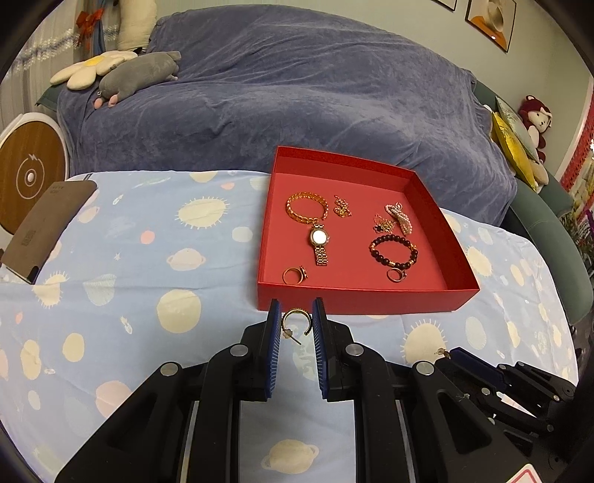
ok so the light blue cloth at <149, 267> and the blue-grey cover at <297, 92>, which one is further away from the camera in this shot blue-grey cover
Is the red tray at <356, 299> more than 0.3 m from where the picture was taken? True or false? false
If I'm looking through this camera, how far away is the gold watch at <319, 237>, in meters? Digits only. 0.263
Which is at a greater distance from the camera, point <105, 268> or point <482, 240>? point <482, 240>
What is the depth value of point <313, 211>, in meters? Digits only. 0.308
Next, the distance between the blue-grey cover at <297, 92> and the light blue cloth at <149, 267>. (Unit: meters) Digits only. 0.821
So how far away from us is point <406, 68> in this picture, in meters? Digits only. 0.847
